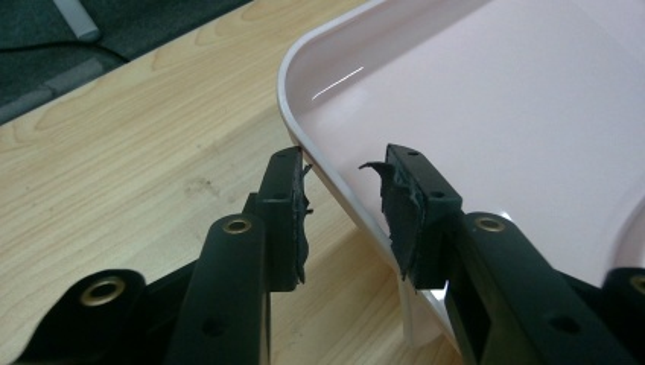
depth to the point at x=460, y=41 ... 6 in
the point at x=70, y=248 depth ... 8 in
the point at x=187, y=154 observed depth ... 9 in
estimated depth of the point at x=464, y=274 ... 3 in
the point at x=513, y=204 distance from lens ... 5 in
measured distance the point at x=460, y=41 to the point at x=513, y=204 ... 3 in
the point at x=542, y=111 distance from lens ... 6 in
